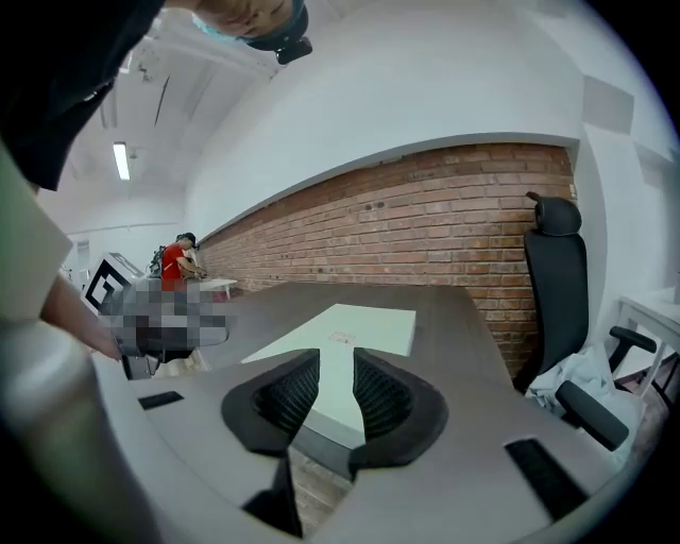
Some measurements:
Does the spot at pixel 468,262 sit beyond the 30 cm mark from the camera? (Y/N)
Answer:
Y
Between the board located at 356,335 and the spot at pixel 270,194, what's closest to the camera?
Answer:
the board located at 356,335
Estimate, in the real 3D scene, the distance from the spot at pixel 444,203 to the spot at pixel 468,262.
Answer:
30.2 cm
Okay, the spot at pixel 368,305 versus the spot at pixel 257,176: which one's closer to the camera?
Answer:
the spot at pixel 368,305
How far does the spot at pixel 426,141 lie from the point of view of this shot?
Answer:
53.7 cm
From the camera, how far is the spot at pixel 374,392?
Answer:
7.9 cm
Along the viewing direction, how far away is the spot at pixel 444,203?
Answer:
64.9 cm
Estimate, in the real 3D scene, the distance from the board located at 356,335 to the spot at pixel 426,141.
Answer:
80.2 cm
